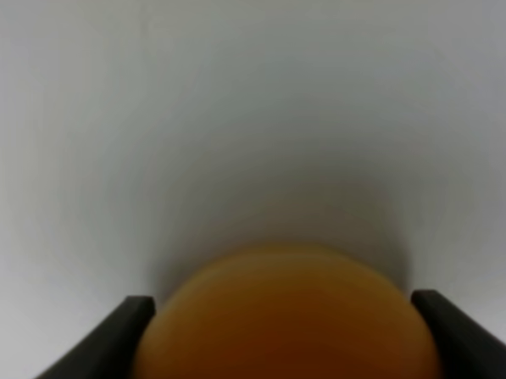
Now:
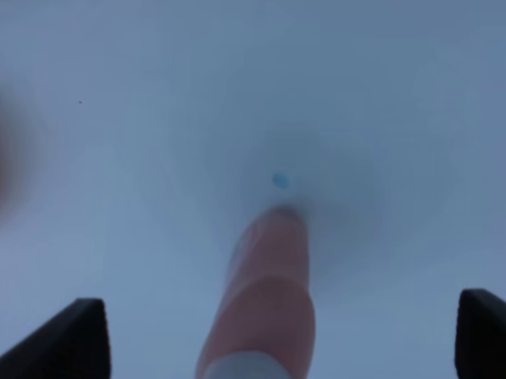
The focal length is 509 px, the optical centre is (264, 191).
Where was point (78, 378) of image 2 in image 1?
on the gripper
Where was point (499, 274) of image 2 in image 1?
out of view
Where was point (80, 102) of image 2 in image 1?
out of view
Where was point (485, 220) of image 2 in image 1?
out of view
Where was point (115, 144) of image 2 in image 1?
out of view
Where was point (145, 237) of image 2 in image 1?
out of view
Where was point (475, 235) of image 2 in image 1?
out of view
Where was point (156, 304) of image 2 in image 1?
out of view
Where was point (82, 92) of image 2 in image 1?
out of view
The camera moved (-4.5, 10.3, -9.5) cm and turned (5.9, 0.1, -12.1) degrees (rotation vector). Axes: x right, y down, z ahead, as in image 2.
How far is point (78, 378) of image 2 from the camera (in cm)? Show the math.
In image 1: it moves with the camera, so can't triangulate
Estimated depth: about 10.1 cm
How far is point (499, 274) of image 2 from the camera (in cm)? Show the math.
In image 1: out of view, so can't triangulate
Estimated depth: about 24.3 cm
